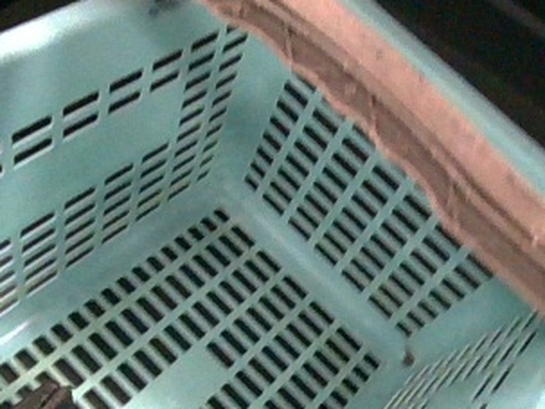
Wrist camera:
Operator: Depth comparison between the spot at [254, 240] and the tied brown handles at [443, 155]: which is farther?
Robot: The farther one is the spot at [254, 240].
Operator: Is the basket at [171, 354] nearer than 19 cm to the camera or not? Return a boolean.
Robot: False
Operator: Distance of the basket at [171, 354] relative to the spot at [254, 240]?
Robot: Approximately 11.2 cm.
